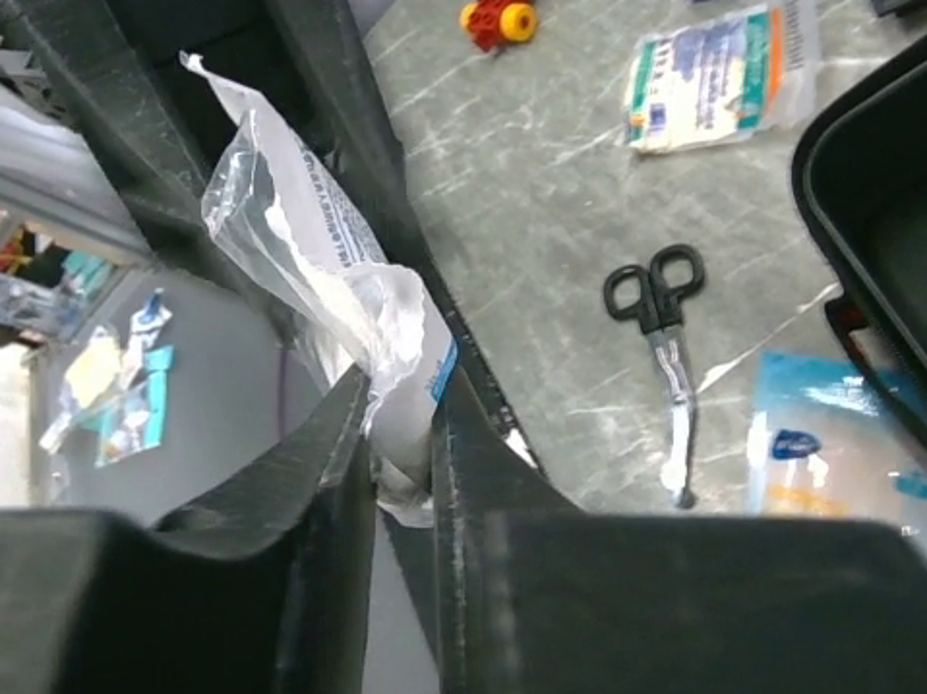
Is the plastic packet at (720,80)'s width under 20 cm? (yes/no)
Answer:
yes
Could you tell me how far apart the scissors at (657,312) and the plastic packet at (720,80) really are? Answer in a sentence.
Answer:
The real-world distance between the scissors at (657,312) and the plastic packet at (720,80) is approximately 15.0 cm.
